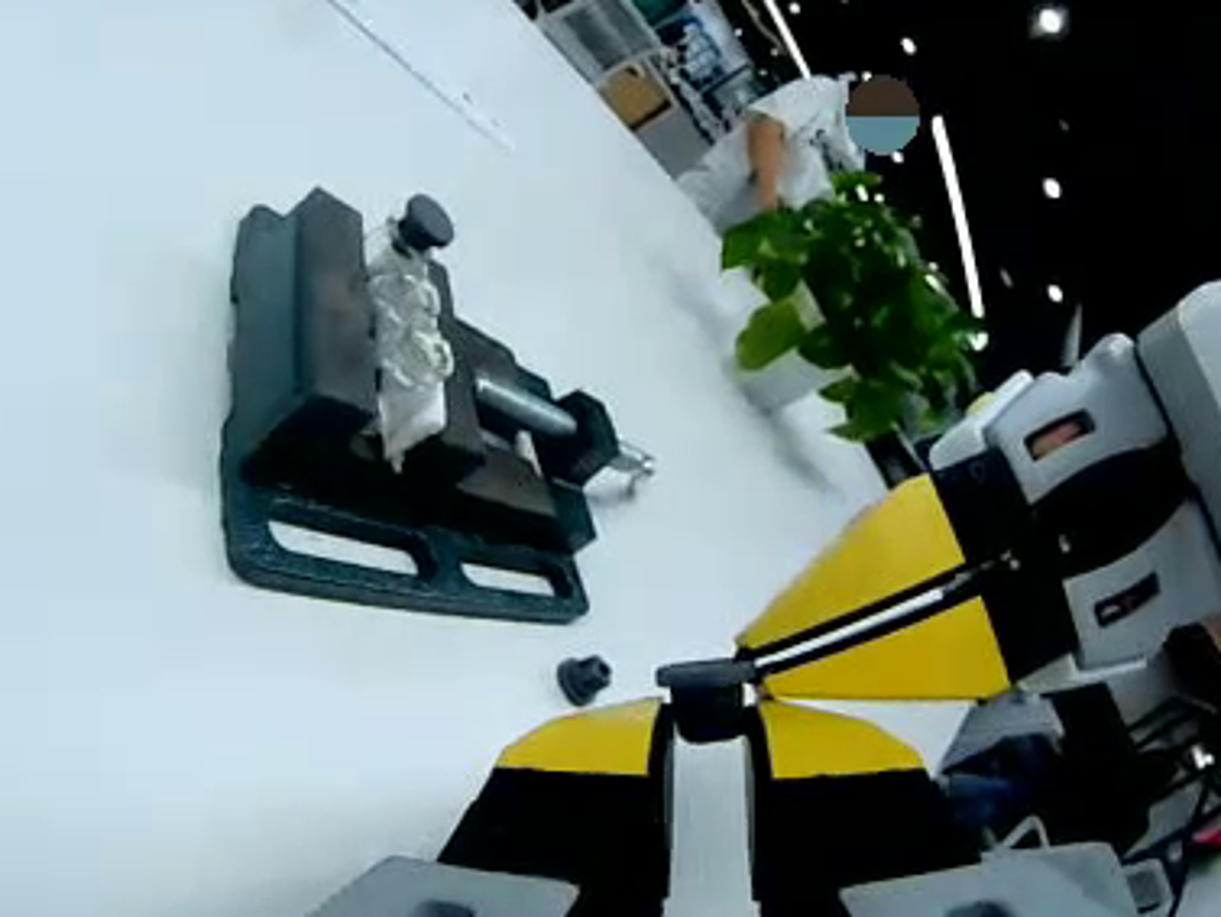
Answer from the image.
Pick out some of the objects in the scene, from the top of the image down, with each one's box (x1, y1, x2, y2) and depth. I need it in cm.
- cardboard box: [599, 68, 670, 130], 500.8 cm
- green potted plant: [722, 172, 985, 441], 76.0 cm
- small black knob: [395, 194, 453, 253], 18.0 cm
- clear plastic bottle: [366, 194, 453, 467], 17.0 cm
- small black knob: [557, 655, 612, 706], 22.5 cm

